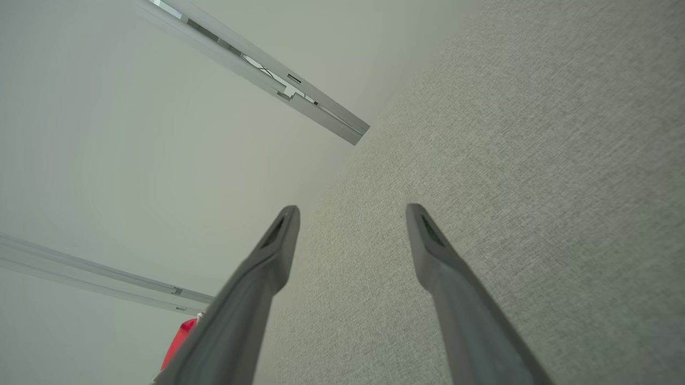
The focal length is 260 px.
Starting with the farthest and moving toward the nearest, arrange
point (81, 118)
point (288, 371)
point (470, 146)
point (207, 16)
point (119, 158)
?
point (119, 158) → point (81, 118) → point (207, 16) → point (288, 371) → point (470, 146)

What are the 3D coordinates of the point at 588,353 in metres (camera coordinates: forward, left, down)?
(0.110, -0.109, 0.073)

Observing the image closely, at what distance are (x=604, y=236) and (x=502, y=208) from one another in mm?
54

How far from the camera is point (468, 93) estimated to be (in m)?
0.246

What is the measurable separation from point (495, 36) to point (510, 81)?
0.078 metres

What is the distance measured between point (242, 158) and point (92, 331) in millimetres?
782

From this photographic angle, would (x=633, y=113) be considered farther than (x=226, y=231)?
No

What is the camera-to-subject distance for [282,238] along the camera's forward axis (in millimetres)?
91

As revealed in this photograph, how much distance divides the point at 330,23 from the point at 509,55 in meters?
0.481

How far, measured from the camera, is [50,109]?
64.4 centimetres

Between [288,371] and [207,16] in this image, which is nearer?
[288,371]

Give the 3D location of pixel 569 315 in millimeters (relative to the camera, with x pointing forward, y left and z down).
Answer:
(122, -109, 60)

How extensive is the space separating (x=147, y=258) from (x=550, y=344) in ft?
4.079

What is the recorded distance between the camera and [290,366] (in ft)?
0.979

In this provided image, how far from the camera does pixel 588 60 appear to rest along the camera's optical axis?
0.163 metres

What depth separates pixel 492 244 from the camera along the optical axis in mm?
166

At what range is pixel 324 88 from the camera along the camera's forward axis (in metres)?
0.676

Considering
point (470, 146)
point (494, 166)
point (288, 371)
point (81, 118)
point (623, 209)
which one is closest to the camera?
point (623, 209)

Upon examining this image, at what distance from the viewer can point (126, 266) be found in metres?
1.023

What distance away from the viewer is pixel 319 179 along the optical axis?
33.09 inches

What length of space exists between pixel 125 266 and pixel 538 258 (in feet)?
4.379

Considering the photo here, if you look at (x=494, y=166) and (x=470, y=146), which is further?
(x=470, y=146)

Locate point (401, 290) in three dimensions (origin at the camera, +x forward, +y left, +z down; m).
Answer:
(0.210, -0.048, 0.080)
